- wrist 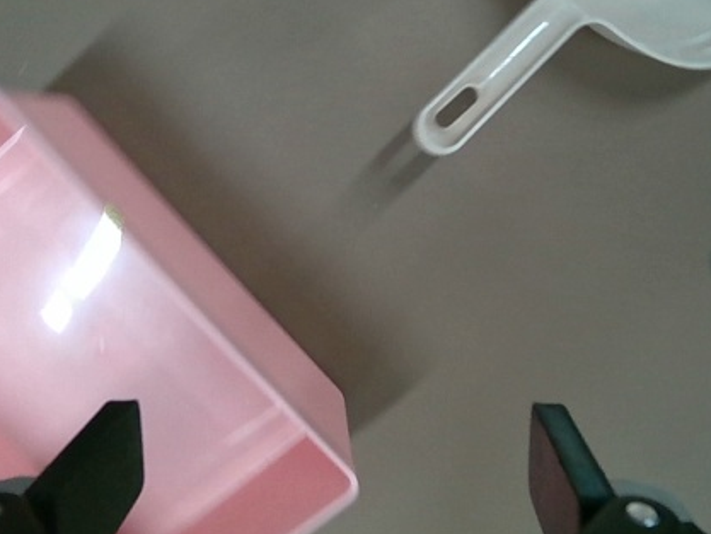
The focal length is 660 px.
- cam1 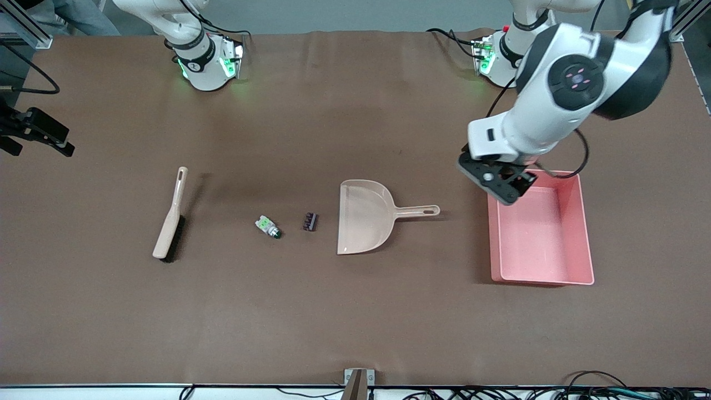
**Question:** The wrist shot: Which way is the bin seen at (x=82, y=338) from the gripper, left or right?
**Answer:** Left.

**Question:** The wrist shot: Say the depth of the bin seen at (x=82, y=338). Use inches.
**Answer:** About 18.8 in.

